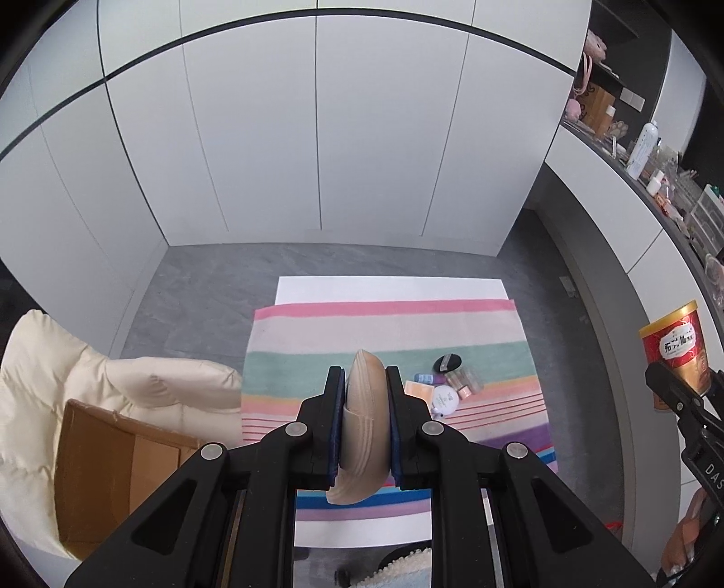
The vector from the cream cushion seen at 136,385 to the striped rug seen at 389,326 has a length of 21.2 inches.
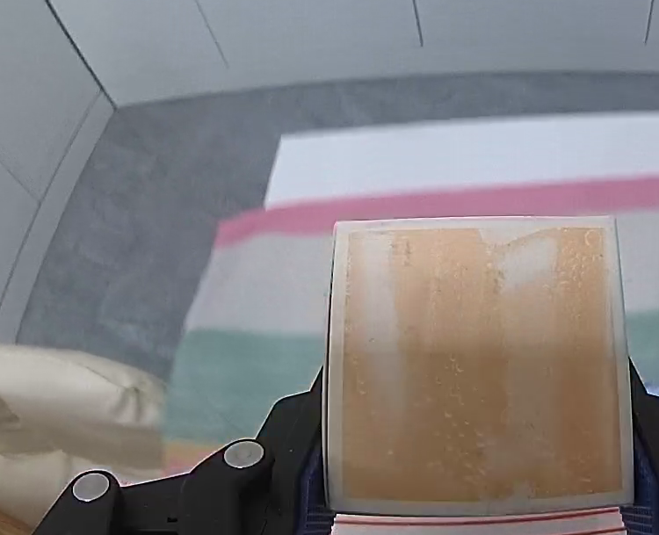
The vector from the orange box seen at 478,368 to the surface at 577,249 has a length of 1.0 inches.
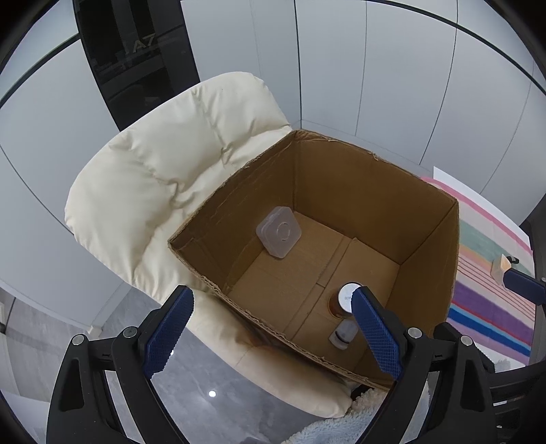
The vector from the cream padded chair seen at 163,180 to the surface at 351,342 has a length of 17.8 inches.
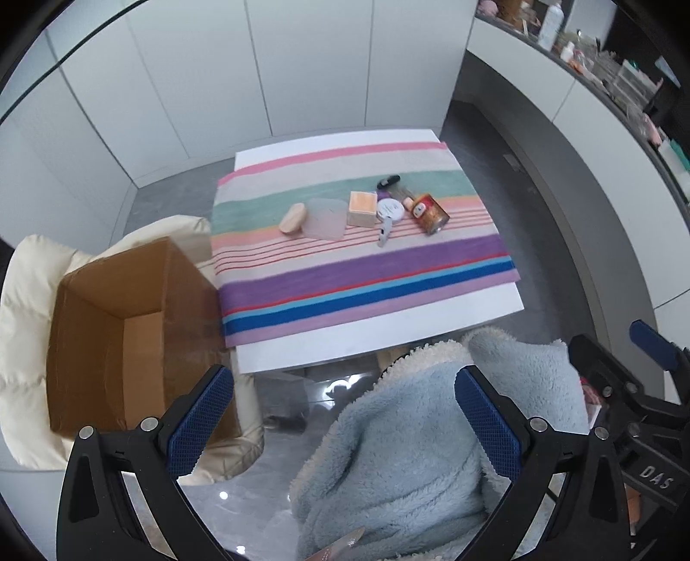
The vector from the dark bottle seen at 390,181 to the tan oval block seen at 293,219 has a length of 8.5 inches.
